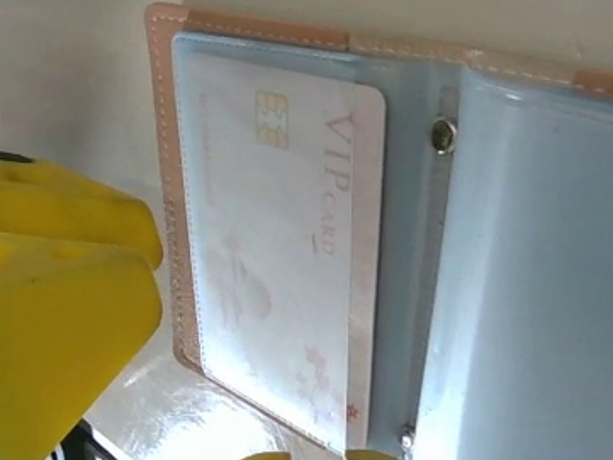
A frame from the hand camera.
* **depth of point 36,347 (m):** 0.100
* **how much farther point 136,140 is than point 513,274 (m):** 0.076
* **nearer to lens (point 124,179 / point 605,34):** point 605,34
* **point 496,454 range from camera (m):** 0.127
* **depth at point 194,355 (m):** 0.203
